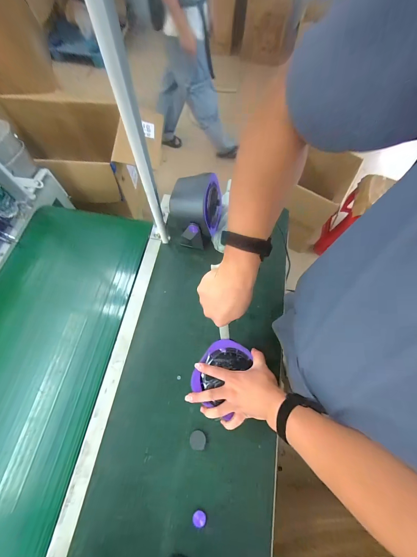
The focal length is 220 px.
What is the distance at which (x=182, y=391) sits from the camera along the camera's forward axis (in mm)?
553

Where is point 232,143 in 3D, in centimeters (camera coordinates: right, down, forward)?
(22.4, -122.3, 206.2)

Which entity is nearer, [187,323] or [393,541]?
[393,541]

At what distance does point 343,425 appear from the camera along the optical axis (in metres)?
0.30

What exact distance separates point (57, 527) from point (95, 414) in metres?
0.21

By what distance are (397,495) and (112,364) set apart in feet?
1.82

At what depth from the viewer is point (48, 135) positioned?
1.09m

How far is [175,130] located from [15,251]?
180.6cm

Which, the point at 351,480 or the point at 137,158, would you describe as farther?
the point at 137,158

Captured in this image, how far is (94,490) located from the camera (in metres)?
0.47

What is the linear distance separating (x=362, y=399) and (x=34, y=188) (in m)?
1.01

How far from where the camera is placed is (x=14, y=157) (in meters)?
0.70

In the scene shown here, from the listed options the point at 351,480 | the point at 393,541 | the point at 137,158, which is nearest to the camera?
the point at 393,541

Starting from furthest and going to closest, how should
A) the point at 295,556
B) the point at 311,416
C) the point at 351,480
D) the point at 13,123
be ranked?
the point at 13,123 → the point at 295,556 → the point at 311,416 → the point at 351,480

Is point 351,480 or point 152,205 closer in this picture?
point 351,480

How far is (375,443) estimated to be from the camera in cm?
26.0

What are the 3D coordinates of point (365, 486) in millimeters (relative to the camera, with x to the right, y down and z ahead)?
(164, 218, 229)

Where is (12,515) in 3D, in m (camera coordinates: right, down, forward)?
(-0.574, 0.694, 0.645)

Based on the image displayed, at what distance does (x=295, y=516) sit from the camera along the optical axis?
73.2 cm

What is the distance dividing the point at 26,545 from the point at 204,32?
87.23 inches

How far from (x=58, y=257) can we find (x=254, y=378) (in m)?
0.75

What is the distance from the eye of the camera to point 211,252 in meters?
0.70

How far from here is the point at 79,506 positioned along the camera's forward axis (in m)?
0.46
